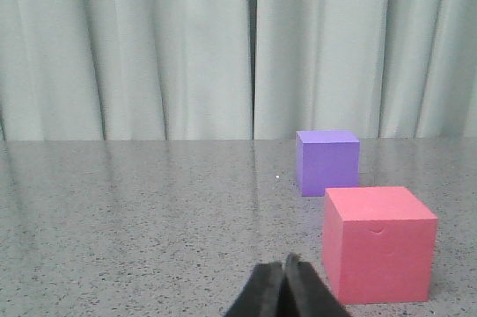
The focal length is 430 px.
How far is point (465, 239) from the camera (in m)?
0.374
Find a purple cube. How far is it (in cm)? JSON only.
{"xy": [327, 154], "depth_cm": 45.3}
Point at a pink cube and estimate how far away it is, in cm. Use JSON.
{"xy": [378, 228], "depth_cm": 26.5}
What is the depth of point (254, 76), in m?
0.708
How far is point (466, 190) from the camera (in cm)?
48.8
